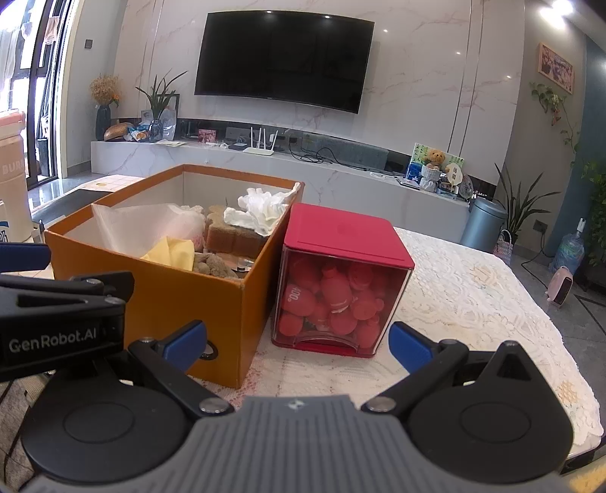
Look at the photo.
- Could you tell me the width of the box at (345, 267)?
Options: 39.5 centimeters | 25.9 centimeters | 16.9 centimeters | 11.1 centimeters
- 11.1 centimeters
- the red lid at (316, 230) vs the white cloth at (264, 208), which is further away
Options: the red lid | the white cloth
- the white cloth
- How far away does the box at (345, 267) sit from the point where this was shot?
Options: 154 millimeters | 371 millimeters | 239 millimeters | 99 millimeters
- 239 millimeters
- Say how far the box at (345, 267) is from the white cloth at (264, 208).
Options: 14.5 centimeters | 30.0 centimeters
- 14.5 centimeters
